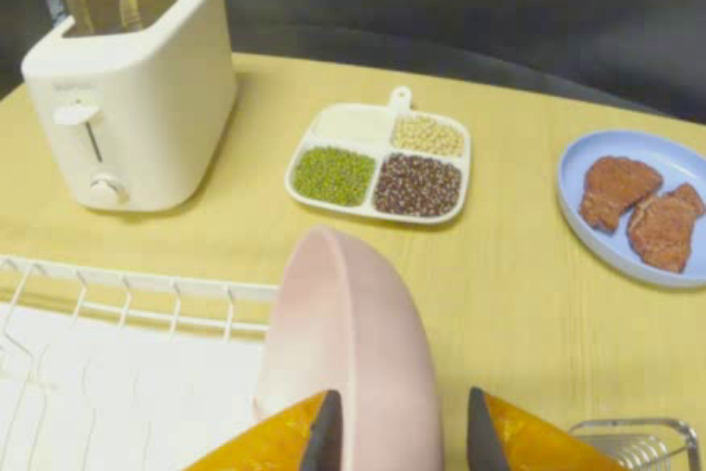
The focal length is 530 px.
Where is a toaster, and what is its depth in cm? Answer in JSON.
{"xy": [129, 89], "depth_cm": 33.5}
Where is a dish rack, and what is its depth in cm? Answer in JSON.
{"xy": [29, 383], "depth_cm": 26.9}
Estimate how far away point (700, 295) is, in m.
0.395
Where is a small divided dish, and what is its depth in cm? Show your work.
Position in the image: (381, 162)
Endpoints: (300, 141), (469, 163)
Size in pixels = sqrt((469 - 300)**2 + (163 - 141)**2) = 170 px
Physical size ~ 16.2 cm
Distance = focal length * physical size / size in pixels = 530 * 16.2 / 170 = 50.5 cm
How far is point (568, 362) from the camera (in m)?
0.343
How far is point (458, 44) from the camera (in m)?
0.728
